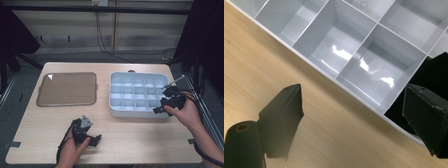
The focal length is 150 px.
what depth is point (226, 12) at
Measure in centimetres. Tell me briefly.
About 25 cm from the camera.

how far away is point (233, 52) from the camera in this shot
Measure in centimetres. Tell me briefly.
24 cm from the camera.

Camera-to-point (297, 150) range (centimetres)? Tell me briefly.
Maybe 21 cm.

